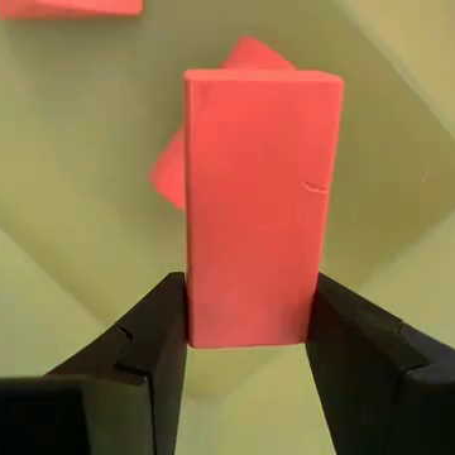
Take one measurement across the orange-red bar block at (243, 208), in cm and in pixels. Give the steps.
Real size ≈ 2.9 cm
Opposite edges: (187, 208), (326, 208)
Size in the image = 326 - 187 = 139 px
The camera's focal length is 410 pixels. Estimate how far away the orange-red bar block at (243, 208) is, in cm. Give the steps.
Depth = focal length × real size / size in the image = 410 × 2.9 / 139 = 8.6 cm
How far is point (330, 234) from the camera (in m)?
0.178
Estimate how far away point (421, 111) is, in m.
0.161
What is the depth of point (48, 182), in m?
0.184
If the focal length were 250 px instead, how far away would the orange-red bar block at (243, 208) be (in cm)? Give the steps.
Depth = focal length × real size / size in the image = 250 × 2.9 / 139 = 5.2 cm
